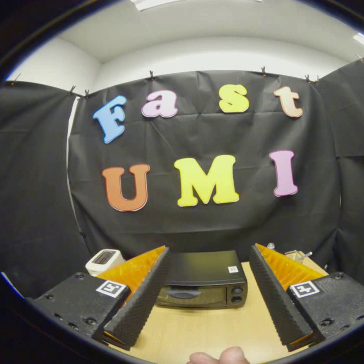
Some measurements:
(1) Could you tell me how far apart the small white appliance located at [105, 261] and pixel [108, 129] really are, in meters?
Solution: 0.897m.
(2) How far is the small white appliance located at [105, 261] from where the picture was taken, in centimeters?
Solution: 58.3cm.
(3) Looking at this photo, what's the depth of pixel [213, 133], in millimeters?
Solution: 886mm.
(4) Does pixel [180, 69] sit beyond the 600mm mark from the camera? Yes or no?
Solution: Yes.
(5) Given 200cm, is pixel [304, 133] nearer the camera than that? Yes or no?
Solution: Yes.
